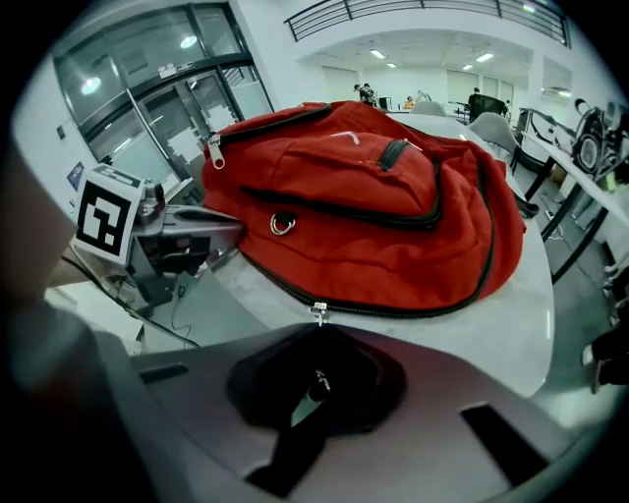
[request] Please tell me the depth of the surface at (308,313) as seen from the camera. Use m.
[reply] The depth is 0.127 metres.
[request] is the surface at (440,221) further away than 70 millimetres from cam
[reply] yes
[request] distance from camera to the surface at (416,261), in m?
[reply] It's about 0.100 metres away.
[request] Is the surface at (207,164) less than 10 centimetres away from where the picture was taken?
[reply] no
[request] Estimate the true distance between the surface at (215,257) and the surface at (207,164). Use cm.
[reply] Just about 13.7 centimetres.
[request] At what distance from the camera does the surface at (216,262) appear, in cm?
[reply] It's roughly 19.4 centimetres from the lens.
